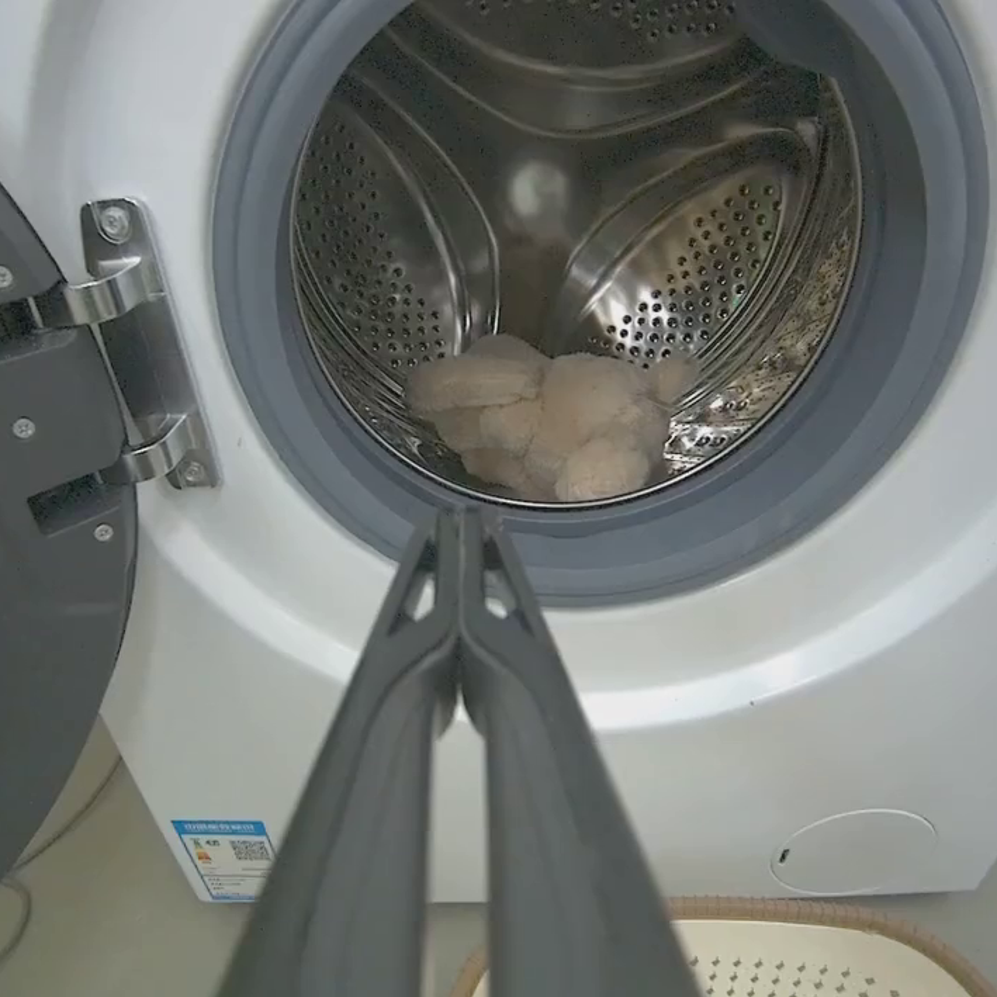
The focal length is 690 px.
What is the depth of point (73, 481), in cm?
29.8
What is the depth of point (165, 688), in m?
0.416
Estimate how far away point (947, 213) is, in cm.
27.7
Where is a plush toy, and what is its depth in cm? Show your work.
Position in the image: (551, 423)
Edge pixels: (408, 403), (667, 434)
Size in the image = sqrt((667 - 408)^2 + (434 - 403)^2) = 261 px
Actual size: about 20.7 cm
Depth = focal length * actual size / size in the image = 690 * 20.7 / 261 = 54.7 cm
